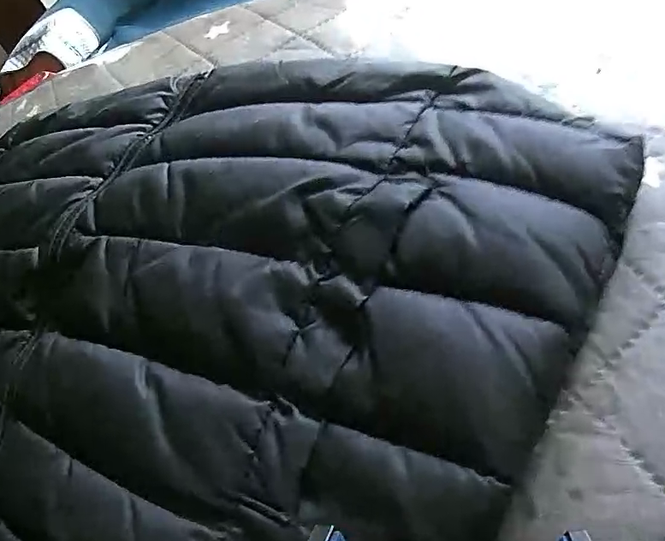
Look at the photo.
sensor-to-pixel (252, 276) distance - 19 cm
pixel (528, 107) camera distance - 20 cm
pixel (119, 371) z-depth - 19 cm
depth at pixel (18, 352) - 24 cm
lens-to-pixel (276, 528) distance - 14 cm
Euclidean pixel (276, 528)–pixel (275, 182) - 13 cm
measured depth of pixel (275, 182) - 21 cm
